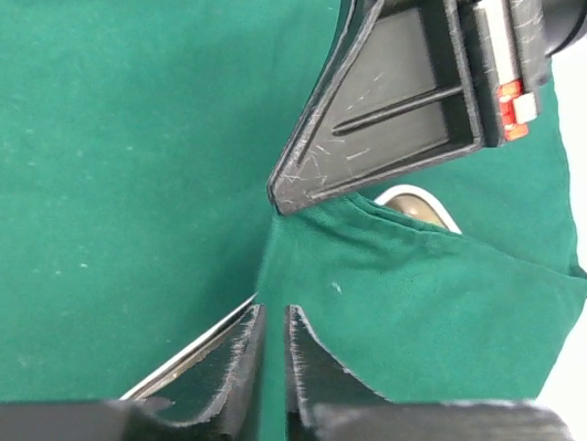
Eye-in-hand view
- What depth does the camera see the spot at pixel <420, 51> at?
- 16.3 cm
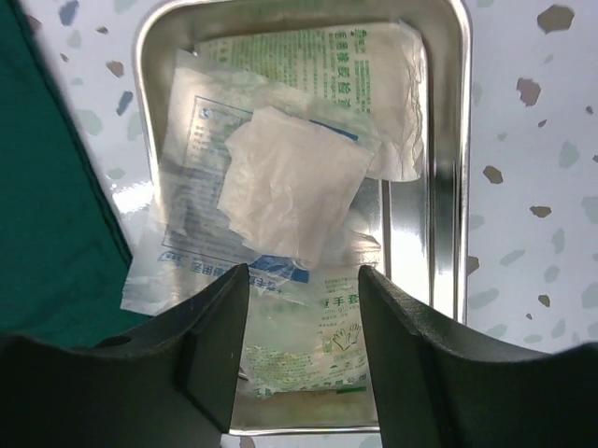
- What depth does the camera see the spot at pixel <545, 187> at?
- 22.0 cm
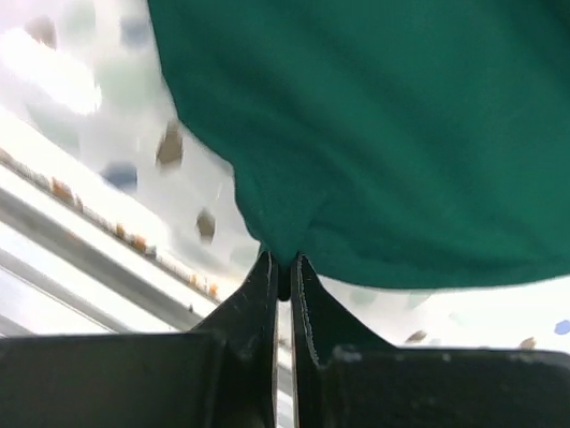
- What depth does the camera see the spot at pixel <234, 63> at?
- 17.1 cm
